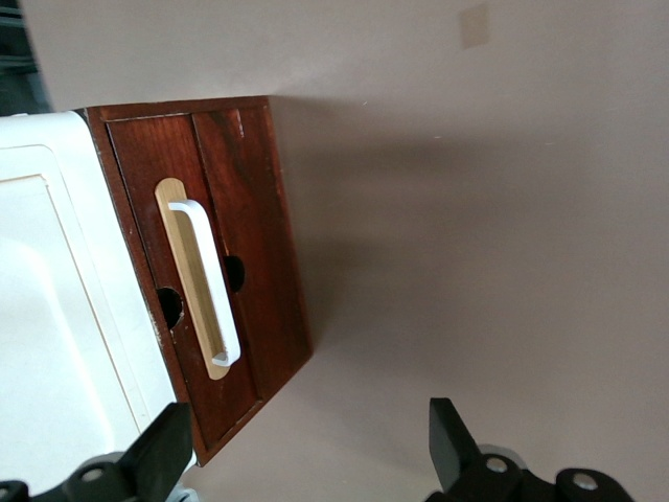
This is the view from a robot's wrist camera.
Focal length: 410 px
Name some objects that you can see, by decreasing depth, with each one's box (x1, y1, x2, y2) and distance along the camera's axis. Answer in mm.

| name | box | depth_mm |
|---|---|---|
| dark brown wooden cabinet | [84, 97, 312, 464] | 406 |
| white plastic container | [0, 112, 175, 494] | 307 |

